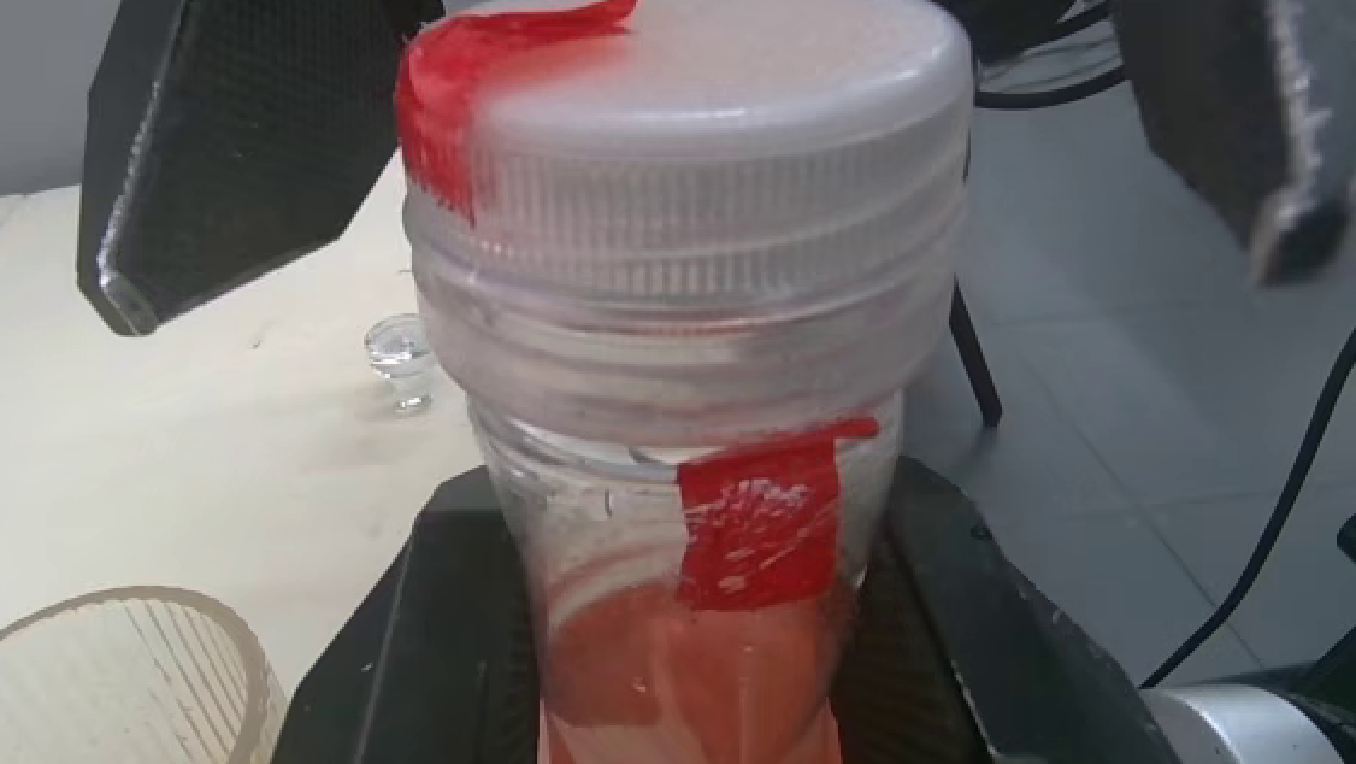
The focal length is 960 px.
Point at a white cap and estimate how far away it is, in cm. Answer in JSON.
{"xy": [694, 244], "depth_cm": 5.2}
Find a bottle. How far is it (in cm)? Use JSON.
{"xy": [646, 369], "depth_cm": 5.5}
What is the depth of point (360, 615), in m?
0.067
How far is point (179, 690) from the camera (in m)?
0.192
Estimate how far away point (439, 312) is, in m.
0.061
